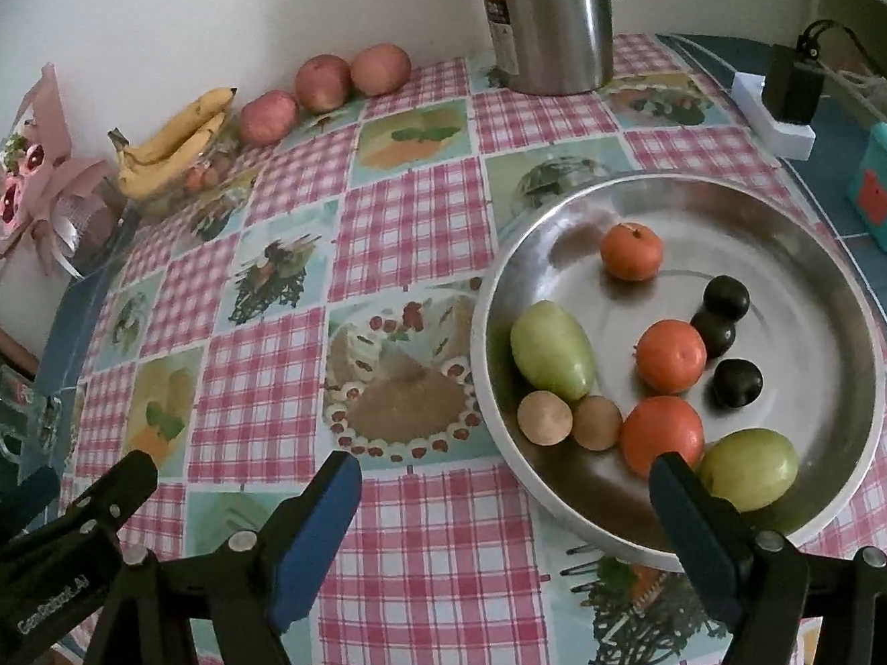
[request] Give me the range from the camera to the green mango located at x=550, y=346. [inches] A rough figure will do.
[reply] Around 8 in.
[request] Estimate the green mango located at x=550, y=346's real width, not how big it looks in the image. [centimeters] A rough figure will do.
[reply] Around 4 cm.
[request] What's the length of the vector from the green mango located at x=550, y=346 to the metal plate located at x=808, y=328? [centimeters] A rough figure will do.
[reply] Around 16 cm.
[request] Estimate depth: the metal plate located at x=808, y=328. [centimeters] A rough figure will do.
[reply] Around 20 cm.
